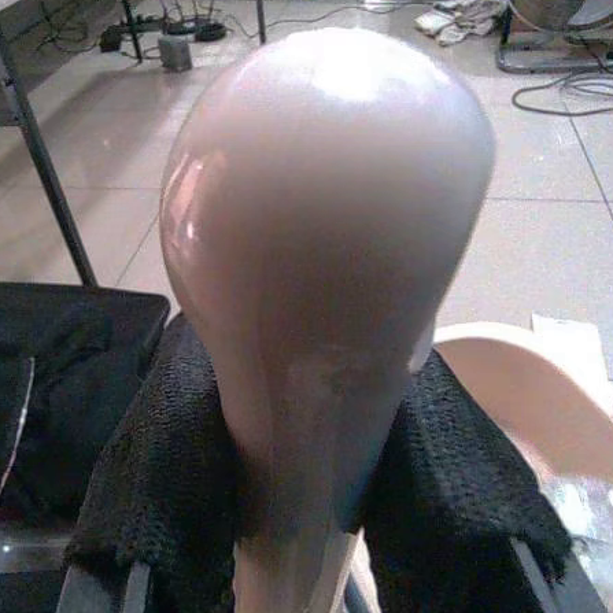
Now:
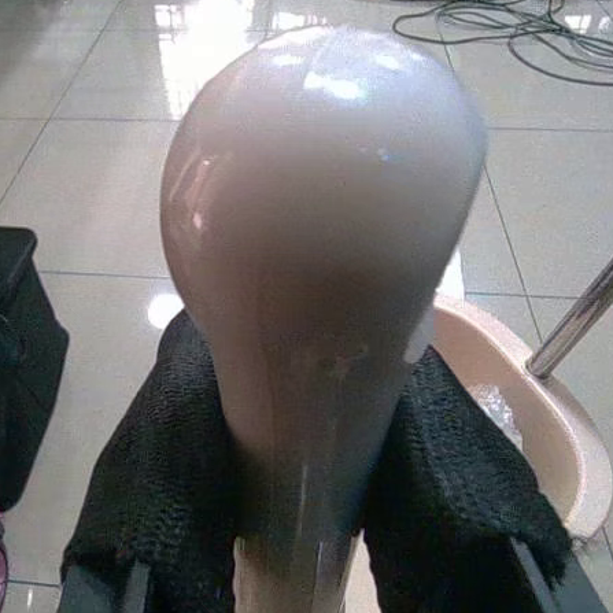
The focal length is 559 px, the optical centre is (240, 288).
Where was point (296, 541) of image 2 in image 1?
on the gripper
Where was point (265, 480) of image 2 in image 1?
on the gripper
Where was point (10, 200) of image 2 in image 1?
[136, 265]
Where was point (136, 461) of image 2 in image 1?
on the gripper
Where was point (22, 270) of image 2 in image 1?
[157, 334]
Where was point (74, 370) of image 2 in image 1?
hidden
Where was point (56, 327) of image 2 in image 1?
hidden
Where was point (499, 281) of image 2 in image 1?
out of view
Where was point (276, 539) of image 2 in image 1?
on the gripper
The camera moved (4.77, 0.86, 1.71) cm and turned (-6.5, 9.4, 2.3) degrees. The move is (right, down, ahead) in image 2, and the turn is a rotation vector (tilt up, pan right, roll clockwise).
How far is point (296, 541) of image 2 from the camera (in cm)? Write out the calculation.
In image 1: it moves with the camera, so can't triangulate
Depth ≈ 6.8 cm
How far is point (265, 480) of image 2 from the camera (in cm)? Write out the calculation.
In image 1: it moves with the camera, so can't triangulate
Depth ≈ 6.3 cm
